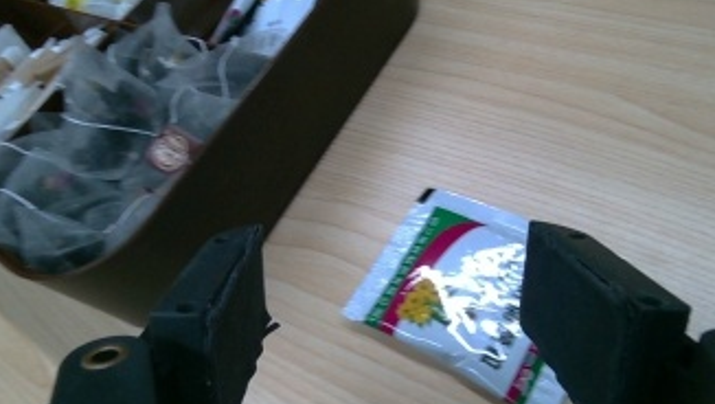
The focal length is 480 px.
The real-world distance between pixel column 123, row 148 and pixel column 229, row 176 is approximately 5.2 cm.
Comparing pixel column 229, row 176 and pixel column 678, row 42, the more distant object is pixel column 678, row 42.
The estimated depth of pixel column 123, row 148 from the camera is 20.2 cm.
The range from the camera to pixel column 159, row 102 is 21.5 cm.
